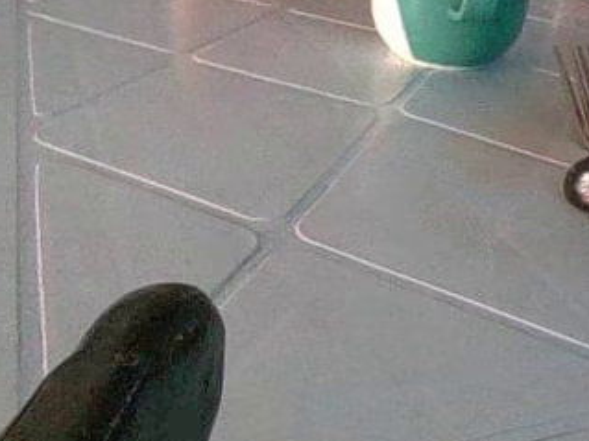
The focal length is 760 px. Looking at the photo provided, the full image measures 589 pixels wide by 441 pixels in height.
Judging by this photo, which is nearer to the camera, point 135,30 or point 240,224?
point 240,224

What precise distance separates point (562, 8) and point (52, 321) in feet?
1.403

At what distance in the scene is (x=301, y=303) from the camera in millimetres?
194

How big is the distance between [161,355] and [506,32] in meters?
0.319

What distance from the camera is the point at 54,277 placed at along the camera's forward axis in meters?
0.203

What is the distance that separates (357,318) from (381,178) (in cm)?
8.3

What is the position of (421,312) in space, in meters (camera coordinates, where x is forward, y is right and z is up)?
(0.192, 0.033, -0.024)

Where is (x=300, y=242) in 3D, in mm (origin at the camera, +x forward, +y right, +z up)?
(221, 2, -7)

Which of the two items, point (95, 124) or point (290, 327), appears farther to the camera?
point (95, 124)

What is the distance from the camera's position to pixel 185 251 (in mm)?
215

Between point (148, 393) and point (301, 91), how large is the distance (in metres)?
0.265

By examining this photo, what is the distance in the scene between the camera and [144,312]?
92 millimetres

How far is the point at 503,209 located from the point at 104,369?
186mm

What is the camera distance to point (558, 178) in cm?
26.4

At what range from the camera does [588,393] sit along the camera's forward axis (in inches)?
6.45

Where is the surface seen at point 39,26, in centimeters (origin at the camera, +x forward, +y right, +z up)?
(39.7, -12.2, 9.3)

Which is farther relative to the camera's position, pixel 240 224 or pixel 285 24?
pixel 285 24

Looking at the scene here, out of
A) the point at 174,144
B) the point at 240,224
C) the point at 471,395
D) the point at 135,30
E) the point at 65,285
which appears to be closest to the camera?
the point at 471,395

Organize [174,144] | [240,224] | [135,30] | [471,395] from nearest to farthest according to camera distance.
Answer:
[471,395]
[240,224]
[174,144]
[135,30]

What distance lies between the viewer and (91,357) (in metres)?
0.082

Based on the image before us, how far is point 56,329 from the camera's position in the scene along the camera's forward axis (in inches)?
7.27

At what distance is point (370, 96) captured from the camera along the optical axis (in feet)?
1.076

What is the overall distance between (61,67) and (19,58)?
21 mm
